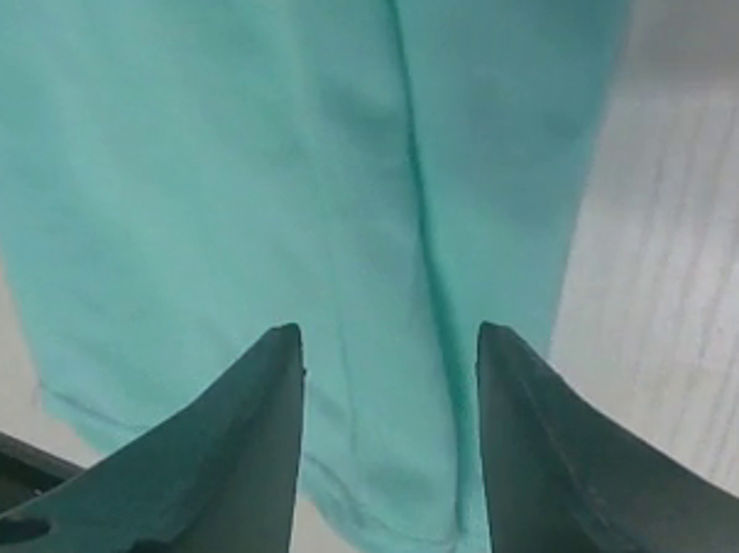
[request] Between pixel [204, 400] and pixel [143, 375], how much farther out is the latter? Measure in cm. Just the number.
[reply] 16.2
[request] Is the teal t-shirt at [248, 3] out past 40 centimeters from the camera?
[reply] no
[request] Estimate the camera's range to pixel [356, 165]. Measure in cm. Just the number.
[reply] 20.1
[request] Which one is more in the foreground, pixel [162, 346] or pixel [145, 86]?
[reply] pixel [145, 86]
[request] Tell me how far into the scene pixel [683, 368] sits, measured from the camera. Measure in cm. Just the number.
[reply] 21.4
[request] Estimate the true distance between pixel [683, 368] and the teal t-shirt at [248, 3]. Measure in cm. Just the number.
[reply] 12.3
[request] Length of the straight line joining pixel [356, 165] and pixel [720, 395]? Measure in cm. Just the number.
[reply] 9.7
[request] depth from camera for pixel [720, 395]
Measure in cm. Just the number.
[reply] 21.4
